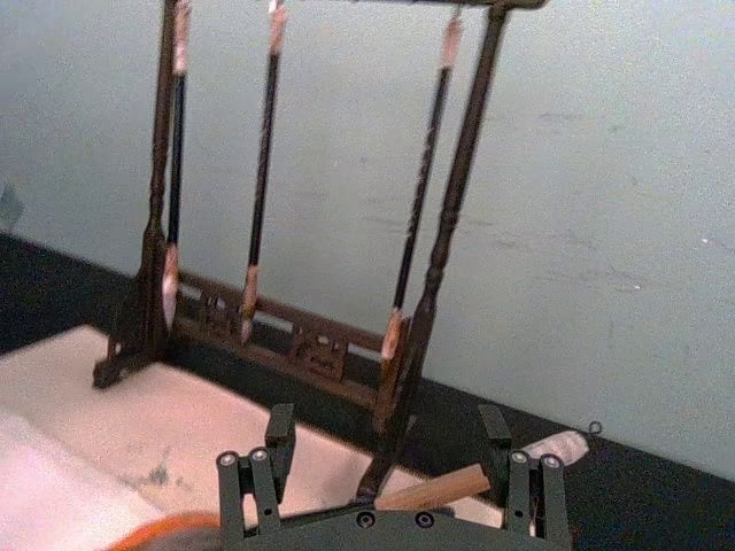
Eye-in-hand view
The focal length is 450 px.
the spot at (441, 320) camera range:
485 millimetres.
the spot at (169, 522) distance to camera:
249 millimetres.
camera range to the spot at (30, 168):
685 millimetres.
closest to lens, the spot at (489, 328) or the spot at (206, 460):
The spot at (206, 460).
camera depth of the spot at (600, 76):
378 millimetres.
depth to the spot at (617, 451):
417 millimetres.
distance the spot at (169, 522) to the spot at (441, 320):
316 millimetres.
